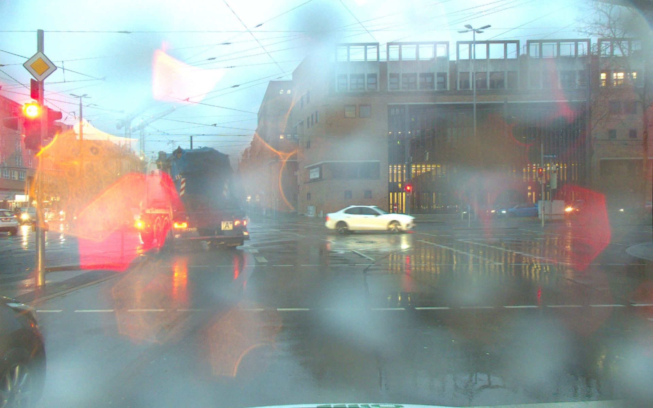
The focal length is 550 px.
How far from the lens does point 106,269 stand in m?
13.0

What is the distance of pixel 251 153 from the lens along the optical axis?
19.2 metres

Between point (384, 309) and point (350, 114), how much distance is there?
67196 mm

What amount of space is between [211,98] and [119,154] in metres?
8.13

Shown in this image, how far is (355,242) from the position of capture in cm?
2885

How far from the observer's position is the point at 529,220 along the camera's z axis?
41.9 m

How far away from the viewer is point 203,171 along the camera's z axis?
18682 mm

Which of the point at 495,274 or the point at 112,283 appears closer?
the point at 112,283

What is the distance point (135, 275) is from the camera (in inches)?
469

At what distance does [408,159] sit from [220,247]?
42.1 metres

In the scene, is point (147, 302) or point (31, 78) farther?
point (147, 302)

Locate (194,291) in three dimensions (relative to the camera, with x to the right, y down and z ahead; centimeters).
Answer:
(-471, 296, 1881)

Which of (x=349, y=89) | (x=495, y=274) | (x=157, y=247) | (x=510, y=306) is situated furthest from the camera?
(x=349, y=89)

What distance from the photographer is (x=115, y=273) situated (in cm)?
1195

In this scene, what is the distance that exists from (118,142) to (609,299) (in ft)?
30.6

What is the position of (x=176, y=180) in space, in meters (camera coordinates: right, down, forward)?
(-5.28, -0.65, 18.65)

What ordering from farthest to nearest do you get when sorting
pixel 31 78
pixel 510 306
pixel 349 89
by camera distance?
pixel 349 89
pixel 31 78
pixel 510 306

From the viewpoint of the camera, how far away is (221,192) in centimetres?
1921

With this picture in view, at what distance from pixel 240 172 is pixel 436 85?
51.3m

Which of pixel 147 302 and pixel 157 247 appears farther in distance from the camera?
pixel 147 302

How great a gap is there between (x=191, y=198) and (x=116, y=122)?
8.04 meters

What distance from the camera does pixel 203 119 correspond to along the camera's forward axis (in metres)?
18.5

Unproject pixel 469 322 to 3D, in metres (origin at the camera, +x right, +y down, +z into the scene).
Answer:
(10.44, 8.78, 41.70)
